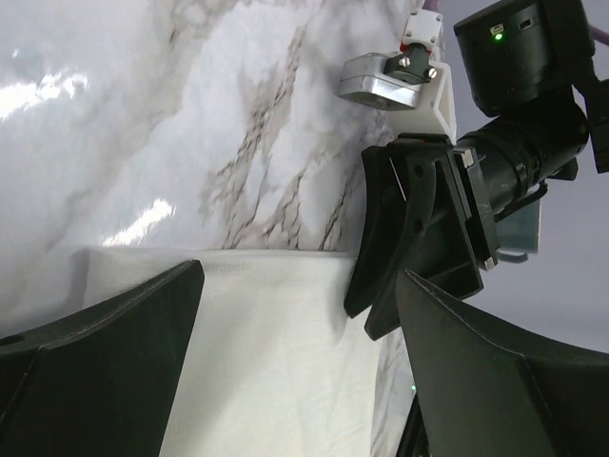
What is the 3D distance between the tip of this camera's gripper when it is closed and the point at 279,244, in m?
0.060

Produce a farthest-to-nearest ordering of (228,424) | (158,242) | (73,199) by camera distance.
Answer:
(228,424) → (158,242) → (73,199)

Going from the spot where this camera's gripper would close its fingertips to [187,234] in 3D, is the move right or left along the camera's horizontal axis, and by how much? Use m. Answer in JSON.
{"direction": "left", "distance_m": 0.043}

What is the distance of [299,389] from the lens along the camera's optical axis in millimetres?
227

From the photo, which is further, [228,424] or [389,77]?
[389,77]

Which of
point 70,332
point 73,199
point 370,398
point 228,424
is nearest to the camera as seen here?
point 70,332

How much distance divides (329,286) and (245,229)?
0.090m

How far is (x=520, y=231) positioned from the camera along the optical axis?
1.558 feet

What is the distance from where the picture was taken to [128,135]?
0.129 meters

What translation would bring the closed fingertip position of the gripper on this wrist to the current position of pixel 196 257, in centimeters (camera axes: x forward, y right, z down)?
(0.8, -4.0, -0.8)

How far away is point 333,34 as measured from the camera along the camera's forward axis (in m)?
0.246

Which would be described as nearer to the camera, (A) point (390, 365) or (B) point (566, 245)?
(A) point (390, 365)

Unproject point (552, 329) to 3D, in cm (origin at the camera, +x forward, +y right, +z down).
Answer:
(73.7, 49.1, 19.4)

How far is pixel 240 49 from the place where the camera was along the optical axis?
0.569 feet

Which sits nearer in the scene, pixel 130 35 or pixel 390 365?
pixel 130 35

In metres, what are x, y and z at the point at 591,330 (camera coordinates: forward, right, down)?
(0.699, 0.540, 0.185)

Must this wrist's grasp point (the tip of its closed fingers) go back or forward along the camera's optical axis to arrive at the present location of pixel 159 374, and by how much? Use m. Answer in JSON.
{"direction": "back", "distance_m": 0.028}

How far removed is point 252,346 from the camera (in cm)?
18.8

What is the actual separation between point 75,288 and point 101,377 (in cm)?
4.2

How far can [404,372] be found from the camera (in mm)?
421

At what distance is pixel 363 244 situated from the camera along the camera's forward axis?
26.9cm

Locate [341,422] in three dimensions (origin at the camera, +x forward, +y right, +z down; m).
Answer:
(0.276, 0.025, 0.141)

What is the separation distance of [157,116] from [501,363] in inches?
5.27

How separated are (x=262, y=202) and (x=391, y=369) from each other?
269 mm

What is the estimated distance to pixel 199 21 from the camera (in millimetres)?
152

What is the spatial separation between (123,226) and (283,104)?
4.44 inches

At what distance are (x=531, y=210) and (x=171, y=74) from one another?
0.463 meters
